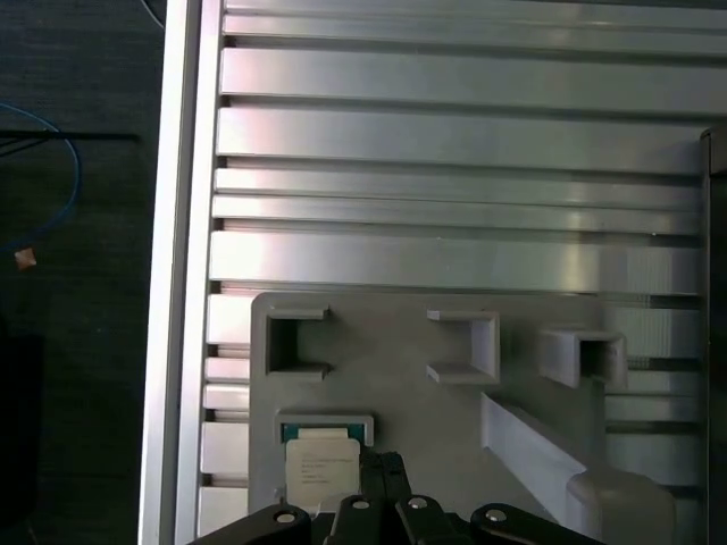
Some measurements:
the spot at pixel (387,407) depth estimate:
272 millimetres
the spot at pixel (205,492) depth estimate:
275 millimetres
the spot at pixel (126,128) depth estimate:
1156 millimetres
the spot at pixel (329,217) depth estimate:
284 millimetres
